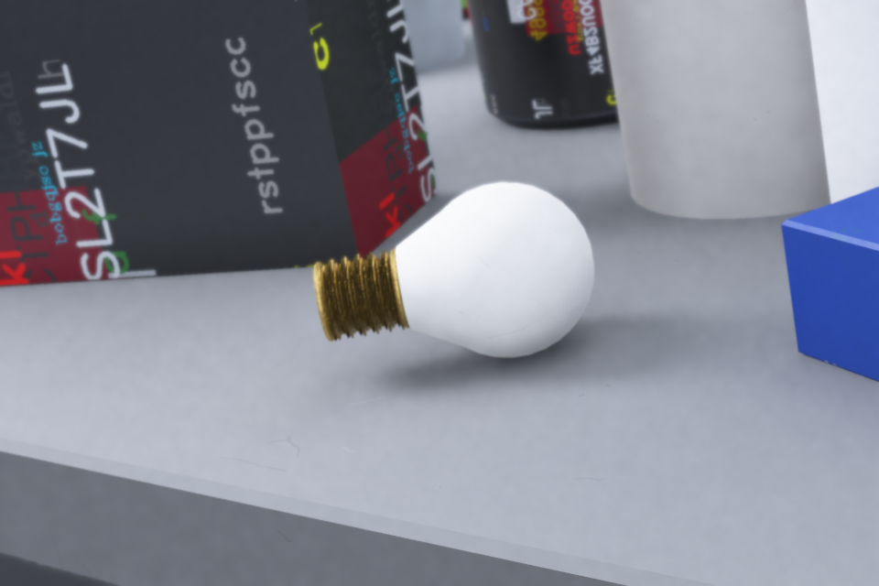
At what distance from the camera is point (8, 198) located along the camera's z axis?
47.8cm

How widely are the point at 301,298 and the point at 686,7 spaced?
0.112m

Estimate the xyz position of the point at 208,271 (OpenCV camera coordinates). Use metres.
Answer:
(-0.059, -0.005, 0.464)

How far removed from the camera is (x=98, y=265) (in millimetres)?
476

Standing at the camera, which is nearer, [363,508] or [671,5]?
[363,508]

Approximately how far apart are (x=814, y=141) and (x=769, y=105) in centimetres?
1.4

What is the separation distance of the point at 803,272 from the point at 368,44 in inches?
6.43

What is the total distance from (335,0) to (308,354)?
0.321 feet

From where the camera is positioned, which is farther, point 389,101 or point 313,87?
point 389,101

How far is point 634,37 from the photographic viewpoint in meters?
0.427

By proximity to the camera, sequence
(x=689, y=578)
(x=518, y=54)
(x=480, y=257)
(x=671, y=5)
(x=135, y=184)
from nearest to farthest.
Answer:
(x=689, y=578) → (x=480, y=257) → (x=671, y=5) → (x=135, y=184) → (x=518, y=54)

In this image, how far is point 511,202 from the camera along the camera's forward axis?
1.161 feet

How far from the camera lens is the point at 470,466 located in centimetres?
32.2

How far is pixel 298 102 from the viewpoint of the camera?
17.21 inches

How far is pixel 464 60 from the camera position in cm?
66.0

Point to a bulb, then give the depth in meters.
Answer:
[471, 276], 0.350 meters

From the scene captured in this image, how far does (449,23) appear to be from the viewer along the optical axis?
655 mm

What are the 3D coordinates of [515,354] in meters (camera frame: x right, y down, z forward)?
(0.015, 0.012, 0.361)
